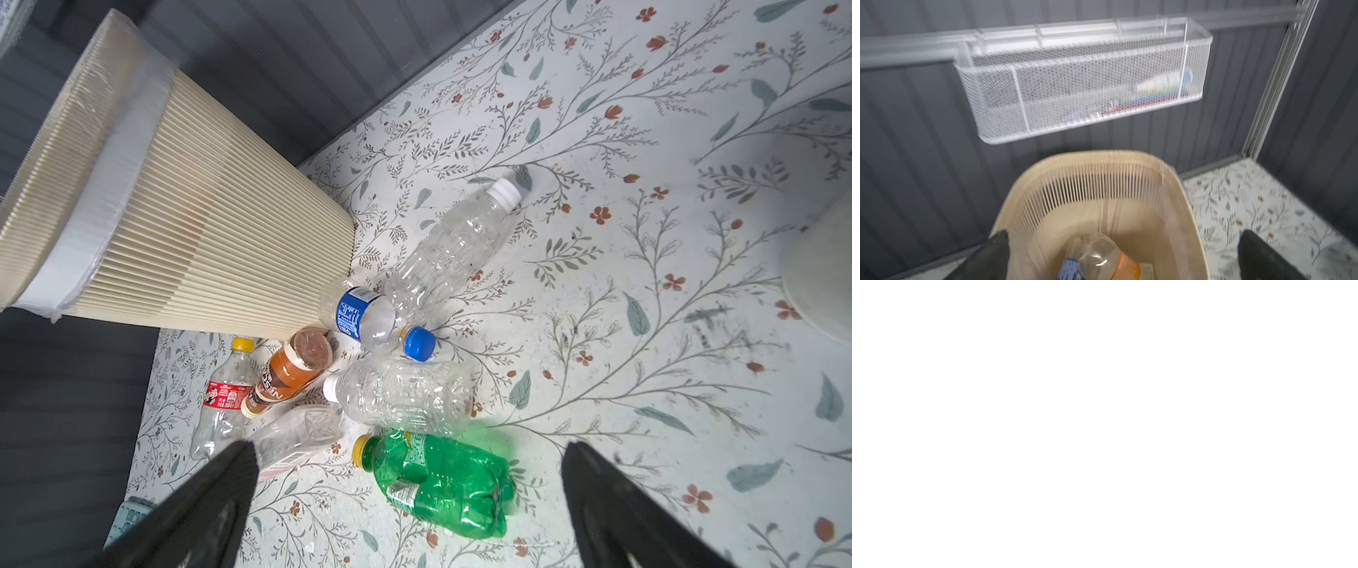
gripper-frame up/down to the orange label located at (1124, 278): 32 centimeters down
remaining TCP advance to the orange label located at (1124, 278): 17 centimeters
